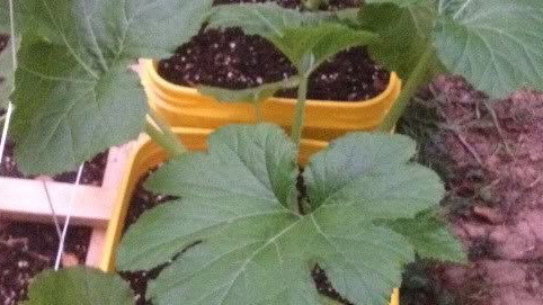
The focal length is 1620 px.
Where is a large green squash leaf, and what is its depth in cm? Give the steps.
Location: (272, 238)
Edge pixels: (152, 290), (432, 171)
Span in the image = sqrt((432 - 152)^2 + (290 - 171)^2) = 304 px
Actual span ≈ 22.6 cm
Depth = focal length * actual span / span in the image = 1620 * 22.6 / 304 = 120.4 cm
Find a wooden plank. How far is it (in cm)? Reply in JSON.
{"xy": [5, 196], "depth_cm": 160.9}
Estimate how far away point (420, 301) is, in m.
1.724
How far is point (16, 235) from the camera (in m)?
1.610
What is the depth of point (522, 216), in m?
1.847
